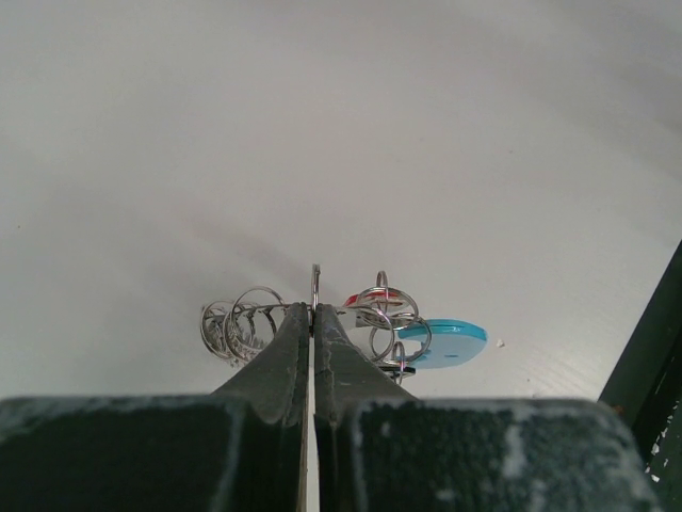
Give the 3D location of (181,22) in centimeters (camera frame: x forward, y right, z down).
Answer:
(40.7, -14.4, -21.0)

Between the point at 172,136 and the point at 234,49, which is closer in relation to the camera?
the point at 172,136

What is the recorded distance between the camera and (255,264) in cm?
33.3

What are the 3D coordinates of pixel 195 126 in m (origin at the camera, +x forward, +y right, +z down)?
(0.371, -0.119, -0.106)

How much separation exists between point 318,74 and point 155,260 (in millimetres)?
206

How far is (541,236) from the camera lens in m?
0.348

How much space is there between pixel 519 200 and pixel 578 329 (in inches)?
4.04

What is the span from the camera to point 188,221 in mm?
342

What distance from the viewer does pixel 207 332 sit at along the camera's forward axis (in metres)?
0.314

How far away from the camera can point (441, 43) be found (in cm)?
40.6

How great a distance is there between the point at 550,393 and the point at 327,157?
0.232m

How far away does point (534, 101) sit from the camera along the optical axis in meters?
0.387

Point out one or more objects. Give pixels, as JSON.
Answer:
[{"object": "keyring", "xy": [386, 321]}]

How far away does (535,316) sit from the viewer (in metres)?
0.327

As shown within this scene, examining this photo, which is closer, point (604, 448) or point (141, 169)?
point (604, 448)

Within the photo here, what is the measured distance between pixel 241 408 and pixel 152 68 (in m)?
0.424

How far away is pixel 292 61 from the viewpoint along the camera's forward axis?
15.57 inches

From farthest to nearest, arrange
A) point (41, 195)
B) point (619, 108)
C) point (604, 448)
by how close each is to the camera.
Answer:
point (619, 108)
point (41, 195)
point (604, 448)
